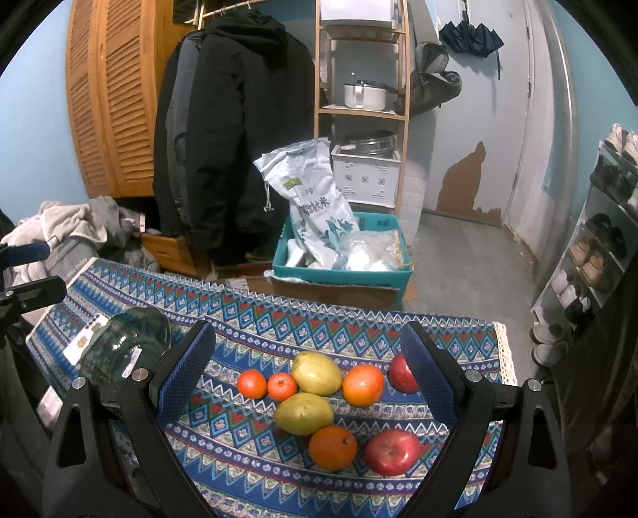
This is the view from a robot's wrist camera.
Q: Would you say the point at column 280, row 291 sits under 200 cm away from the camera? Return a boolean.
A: True
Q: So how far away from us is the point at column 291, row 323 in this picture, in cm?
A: It's about 44.2 cm away.
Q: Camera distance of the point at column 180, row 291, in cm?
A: That's 50.4 cm.
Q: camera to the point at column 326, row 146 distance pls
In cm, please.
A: The depth is 64.1 cm.
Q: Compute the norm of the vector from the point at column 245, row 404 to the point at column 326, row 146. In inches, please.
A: About 25.3 in.
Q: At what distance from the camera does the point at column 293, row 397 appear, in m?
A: I'd say 0.298 m.
